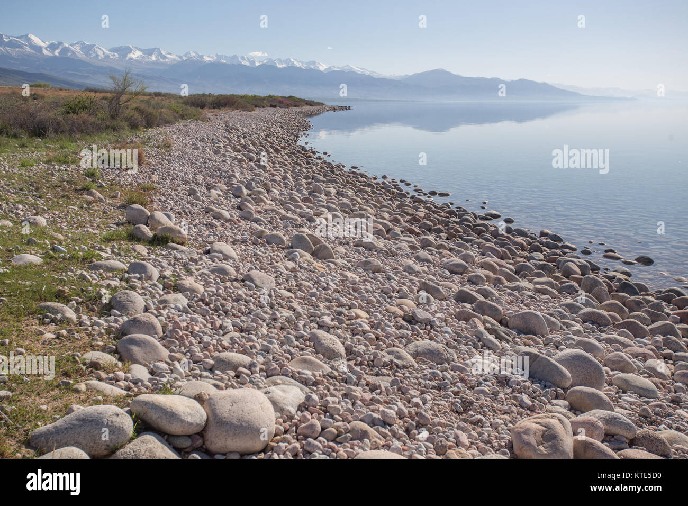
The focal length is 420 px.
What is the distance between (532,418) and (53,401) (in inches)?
177

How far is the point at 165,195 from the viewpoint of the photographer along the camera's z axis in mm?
10781

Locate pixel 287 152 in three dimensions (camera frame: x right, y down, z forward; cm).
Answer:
(-334, -589, 2492)

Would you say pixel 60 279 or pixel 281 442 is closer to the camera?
pixel 281 442

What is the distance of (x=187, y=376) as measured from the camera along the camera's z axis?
4.43 metres

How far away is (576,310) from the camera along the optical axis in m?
8.89

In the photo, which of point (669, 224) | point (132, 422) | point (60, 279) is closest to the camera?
point (132, 422)

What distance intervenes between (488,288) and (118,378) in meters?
6.86

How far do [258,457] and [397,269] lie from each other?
6.18 m

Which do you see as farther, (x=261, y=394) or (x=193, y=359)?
(x=193, y=359)

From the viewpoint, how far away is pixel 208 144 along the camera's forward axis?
66.8 feet

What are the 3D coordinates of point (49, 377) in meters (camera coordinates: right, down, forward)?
(-2.69, 1.13, 3.88)

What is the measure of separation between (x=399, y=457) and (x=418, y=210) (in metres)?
13.6

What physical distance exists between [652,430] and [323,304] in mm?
4511

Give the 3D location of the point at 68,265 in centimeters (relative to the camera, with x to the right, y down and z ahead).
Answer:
(-391, 18, 602)

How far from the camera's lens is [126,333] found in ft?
15.8

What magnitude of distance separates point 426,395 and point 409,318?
202 cm

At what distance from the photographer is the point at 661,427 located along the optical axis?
509 centimetres

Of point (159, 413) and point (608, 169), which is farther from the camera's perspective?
point (608, 169)

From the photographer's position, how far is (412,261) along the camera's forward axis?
10.0 meters

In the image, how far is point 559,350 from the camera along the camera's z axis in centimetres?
689

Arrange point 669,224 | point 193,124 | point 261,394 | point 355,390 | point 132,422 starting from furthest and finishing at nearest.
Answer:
point 193,124 → point 669,224 → point 355,390 → point 261,394 → point 132,422

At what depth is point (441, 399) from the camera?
4.91m
